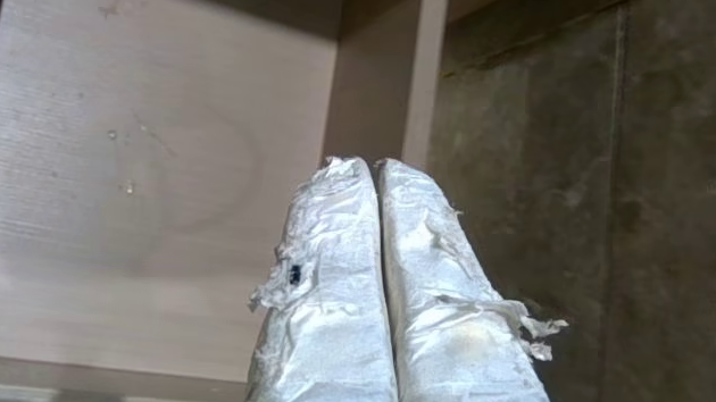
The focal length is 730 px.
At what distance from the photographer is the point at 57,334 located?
0.421m

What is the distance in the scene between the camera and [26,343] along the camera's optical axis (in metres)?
0.413

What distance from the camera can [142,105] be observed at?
464mm

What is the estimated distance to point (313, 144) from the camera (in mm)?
530

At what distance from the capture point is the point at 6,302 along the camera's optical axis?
0.409 metres

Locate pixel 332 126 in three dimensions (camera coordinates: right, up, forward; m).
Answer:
(-0.019, 0.053, 0.536)

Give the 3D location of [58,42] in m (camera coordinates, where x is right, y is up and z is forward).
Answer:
(-0.182, 0.096, 0.440)

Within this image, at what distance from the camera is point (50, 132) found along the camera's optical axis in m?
0.433

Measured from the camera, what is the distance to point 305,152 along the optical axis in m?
0.526

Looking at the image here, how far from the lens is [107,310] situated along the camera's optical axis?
438 mm

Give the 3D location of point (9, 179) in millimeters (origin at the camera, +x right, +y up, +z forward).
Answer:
(-203, 12, 418)

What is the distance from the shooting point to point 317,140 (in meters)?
0.532
